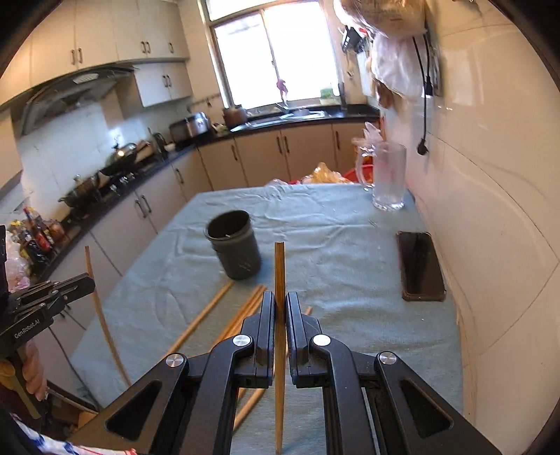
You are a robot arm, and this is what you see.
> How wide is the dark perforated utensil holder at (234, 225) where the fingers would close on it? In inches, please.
2.7 inches
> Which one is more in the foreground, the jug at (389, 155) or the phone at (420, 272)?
the phone
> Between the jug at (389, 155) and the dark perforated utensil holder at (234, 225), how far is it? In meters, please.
0.350 meters
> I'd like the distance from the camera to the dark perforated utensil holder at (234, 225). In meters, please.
0.377 meters
